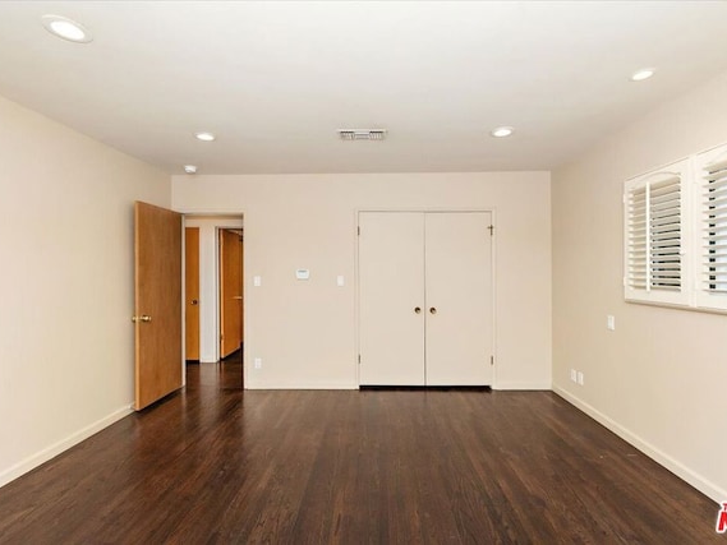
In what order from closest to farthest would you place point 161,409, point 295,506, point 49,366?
point 295,506 → point 49,366 → point 161,409

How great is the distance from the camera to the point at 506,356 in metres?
4.43

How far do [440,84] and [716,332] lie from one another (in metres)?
2.21

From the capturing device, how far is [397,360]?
452 cm

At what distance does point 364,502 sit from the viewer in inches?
89.9

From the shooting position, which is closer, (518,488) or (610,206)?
(518,488)

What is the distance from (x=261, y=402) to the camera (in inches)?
159

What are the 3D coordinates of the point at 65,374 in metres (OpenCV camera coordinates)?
(-2.34, 0.80, 3.05)

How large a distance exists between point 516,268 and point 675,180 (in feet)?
6.55

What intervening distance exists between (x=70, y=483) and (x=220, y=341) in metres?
3.45

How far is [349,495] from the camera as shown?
2353 mm

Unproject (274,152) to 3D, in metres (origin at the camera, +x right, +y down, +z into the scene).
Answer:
(-0.85, -1.15, 3.67)

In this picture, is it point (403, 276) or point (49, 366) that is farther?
point (403, 276)

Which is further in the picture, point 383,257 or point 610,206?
point 383,257

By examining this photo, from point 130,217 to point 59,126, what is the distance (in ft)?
3.39

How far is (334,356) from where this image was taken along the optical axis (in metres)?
4.50

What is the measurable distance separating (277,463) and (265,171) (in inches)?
120

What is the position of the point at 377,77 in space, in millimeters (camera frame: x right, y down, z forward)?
(84, -1144, 2239)

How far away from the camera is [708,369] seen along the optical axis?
2286 millimetres

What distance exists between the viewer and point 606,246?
3.37 m

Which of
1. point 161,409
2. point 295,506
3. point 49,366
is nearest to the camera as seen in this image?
point 295,506

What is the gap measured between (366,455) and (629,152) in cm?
313

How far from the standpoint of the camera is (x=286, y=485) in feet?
8.11
